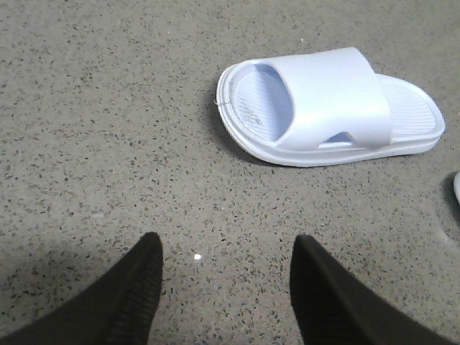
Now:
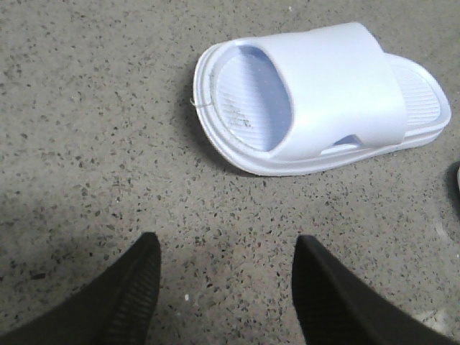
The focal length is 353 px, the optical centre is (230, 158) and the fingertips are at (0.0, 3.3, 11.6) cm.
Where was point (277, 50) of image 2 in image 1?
[284, 66]
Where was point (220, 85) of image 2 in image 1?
[237, 92]
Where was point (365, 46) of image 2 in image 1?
[357, 65]
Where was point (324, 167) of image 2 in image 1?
[324, 161]
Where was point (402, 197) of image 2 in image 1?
[399, 195]
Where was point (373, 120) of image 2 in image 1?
[361, 119]
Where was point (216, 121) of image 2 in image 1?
[233, 115]
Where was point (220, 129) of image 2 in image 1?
[235, 120]
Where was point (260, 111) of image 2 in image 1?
[270, 114]
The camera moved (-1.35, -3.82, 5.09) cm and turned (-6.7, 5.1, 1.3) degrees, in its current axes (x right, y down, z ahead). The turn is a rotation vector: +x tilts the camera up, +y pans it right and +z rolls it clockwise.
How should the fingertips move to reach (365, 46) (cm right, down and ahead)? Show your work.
In image 1: (357, 65)
Lens distortion: small
Without the rotation = (357, 65) rotated by (6.7, -5.1, -1.3) degrees = (324, 20)
Disparity in x = 324 - 365 = -41 px
Pixels from centre = 324 - 230 = 94 px
Depth = (focal length * move right - pixels from centre * move ahead) / disparity = (353 * (-1.35) - 94 * 5.09) / (-41) = (-476.55 - 478.46) / (-41) = -955.01 / (-41) = 23.3 cm
Right of the camera = (x - centre x) * depth / focal length = (365 - 230) * 23.3 / 353 = 8.9 cm
Down from the camera = (y - centre y) * depth / focal length = (46 - 158) * 23.3 / 353 = -7.4 cm
Offset = (right, down, depth) - fingertips = (8.9, -7.4, 23.3) - (0.0, 3.3, 11.6) = (8.9, -10.7, 11.7) cm
Would closing now pinch that exact spot? no
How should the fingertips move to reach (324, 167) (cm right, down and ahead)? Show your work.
In image 1: (324, 161)
Lens distortion: small
Without the rotation = (324, 161) rotated by (6.7, -5.1, -1.3) degrees = (291, 118)
Disparity in y = 118 - 167 = -49 px
Pixels from centre = 118 - 158 = -40 px
Depth = (focal length * move down - pixels from centre * move ahead) / disparity = (353 * (-3.82) - (-40) * 5.09) / (-49) = (-1348.46 - (-203.6)) / (-49) = -1144.86 / (-49) = 23.4 cm
Right of the camera = (x - centre x) * depth / focal length = (324 - 230) * 23.4 / 353 = 6.2 cm
Down from the camera = (y - centre y) * depth / focal length = (167 - 158) * 23.4 / 353 = 0.6 cm
Offset = (right, down, depth) - fingertips = (6.2, 0.6, 23.4) - (0.0, 3.3, 11.6) = (6.2, -2.7, 11.8) cm
Would closing now pinch that exact spot? no
